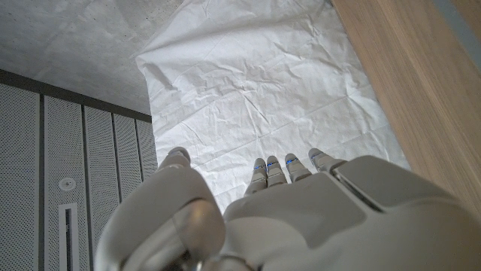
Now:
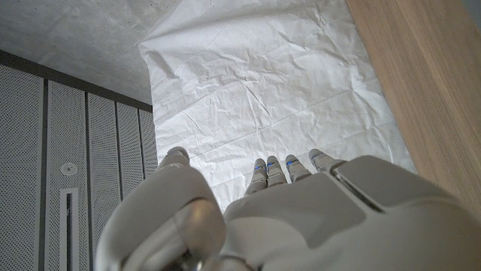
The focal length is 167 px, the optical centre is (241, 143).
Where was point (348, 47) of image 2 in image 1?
[341, 55]
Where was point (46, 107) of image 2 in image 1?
[42, 122]
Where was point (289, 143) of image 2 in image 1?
[289, 150]
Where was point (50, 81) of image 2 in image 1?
[46, 96]
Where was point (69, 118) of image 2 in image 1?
[66, 132]
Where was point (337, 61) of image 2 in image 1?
[332, 69]
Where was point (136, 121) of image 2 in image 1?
[134, 131]
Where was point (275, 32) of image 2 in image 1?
[270, 43]
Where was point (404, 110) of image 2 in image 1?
[398, 115]
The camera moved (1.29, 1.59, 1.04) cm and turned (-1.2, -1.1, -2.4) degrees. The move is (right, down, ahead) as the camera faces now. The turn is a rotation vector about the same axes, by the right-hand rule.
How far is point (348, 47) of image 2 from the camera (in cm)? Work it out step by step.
Same point in image 1: (341, 55)
Lens distortion: small, but non-square pixels can throw off triangulation
Estimated depth ≈ 48.8 cm
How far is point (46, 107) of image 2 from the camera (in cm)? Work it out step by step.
Same point in image 1: (42, 122)
Lens distortion: small
Corrected for the turn = (42, 122) rotated by (1.2, 1.1, 2.4) degrees = (50, 111)
Parallax in x = 50 − 46 = 4 px, too small to triangulate
Estimated depth ≈ 100.6 cm
